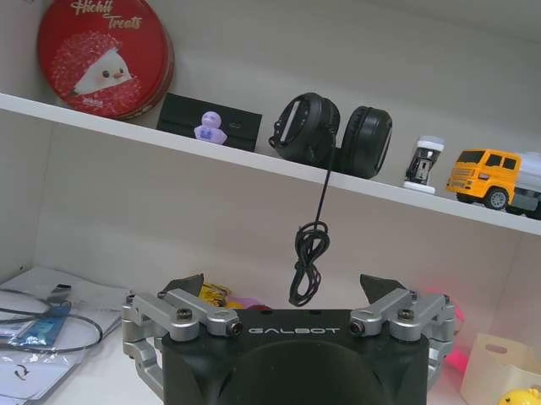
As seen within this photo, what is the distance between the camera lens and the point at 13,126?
546mm

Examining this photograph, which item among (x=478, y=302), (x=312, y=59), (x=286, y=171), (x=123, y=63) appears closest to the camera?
(x=286, y=171)

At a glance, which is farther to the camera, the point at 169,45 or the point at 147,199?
the point at 147,199

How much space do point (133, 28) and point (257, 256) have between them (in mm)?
464

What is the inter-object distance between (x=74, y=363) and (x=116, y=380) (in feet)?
0.201

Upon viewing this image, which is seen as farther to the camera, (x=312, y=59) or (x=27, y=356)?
(x=312, y=59)

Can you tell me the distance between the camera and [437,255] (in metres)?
0.667

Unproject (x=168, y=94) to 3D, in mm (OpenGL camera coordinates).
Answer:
(-163, 186, -551)

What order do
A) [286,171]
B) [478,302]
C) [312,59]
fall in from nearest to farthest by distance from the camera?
1. [286,171]
2. [312,59]
3. [478,302]

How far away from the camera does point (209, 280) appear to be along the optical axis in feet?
2.233

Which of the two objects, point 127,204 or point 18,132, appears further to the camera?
point 127,204

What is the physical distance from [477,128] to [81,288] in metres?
0.821

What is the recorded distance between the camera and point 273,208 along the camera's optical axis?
0.658 m

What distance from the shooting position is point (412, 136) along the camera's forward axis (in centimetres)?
64.1

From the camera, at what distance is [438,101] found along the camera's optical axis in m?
0.632

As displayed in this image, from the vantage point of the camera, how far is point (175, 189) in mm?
655

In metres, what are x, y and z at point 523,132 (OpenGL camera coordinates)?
(0.503, 0.144, -0.640)

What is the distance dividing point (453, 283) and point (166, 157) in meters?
0.635

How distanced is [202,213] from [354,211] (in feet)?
0.992

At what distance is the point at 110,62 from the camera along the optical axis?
549 mm

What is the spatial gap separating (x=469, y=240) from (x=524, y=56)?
36.5 cm

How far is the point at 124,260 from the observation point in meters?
0.677

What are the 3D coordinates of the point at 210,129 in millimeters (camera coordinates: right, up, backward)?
(-76, 105, -456)
